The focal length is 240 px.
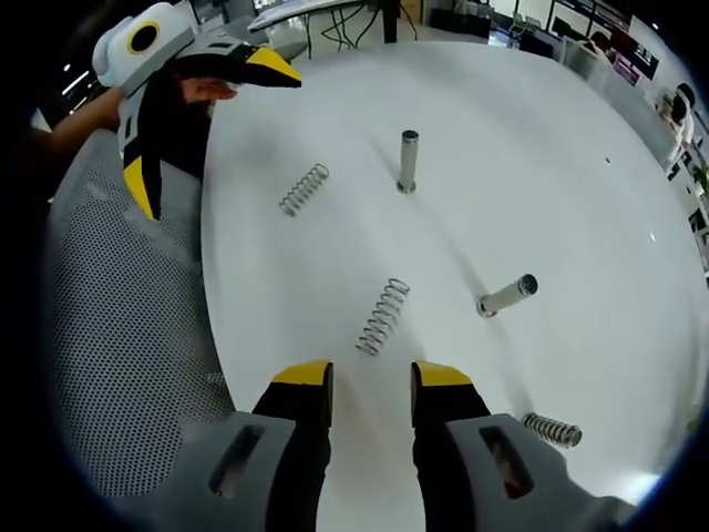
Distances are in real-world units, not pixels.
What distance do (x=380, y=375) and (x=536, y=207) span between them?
20.1 centimetres

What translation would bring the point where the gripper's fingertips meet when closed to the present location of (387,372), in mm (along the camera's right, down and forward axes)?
(11, 8, 13)

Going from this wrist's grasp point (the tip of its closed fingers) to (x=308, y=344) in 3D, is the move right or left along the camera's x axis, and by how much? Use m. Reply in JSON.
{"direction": "left", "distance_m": 0.041}

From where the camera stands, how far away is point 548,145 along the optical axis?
0.686 feet

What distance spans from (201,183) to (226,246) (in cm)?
12.9

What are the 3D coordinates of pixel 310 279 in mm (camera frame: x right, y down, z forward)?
(-38, 12, 167)

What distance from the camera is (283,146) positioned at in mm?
228

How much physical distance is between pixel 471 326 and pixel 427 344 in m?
0.033

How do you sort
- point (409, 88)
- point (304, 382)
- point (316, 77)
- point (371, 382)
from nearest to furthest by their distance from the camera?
1. point (304, 382)
2. point (371, 382)
3. point (409, 88)
4. point (316, 77)

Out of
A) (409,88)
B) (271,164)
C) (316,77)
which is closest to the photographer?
(271,164)

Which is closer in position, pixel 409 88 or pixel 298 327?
pixel 298 327

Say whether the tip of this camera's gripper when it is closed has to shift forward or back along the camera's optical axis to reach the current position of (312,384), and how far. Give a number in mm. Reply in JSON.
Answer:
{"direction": "back", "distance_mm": 40}

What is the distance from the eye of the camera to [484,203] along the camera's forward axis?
0.588ft

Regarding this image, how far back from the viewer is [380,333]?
14.9 cm

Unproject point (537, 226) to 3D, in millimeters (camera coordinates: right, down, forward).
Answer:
(156, -33, 167)

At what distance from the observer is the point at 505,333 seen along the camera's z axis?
0.456ft

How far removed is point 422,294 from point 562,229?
15.9cm

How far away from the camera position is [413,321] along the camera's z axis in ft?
0.490

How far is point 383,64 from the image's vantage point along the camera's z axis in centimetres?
30.5

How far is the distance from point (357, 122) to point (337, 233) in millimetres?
147

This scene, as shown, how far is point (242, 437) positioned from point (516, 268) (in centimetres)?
19.5

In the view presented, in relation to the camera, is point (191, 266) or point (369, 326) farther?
point (191, 266)

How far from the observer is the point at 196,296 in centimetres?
19.2

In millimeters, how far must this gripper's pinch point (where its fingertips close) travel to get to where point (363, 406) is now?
31

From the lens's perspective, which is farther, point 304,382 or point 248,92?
point 248,92

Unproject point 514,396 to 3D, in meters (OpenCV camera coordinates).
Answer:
(0.106, 0.093, 0.121)

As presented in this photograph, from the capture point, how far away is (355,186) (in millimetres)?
195
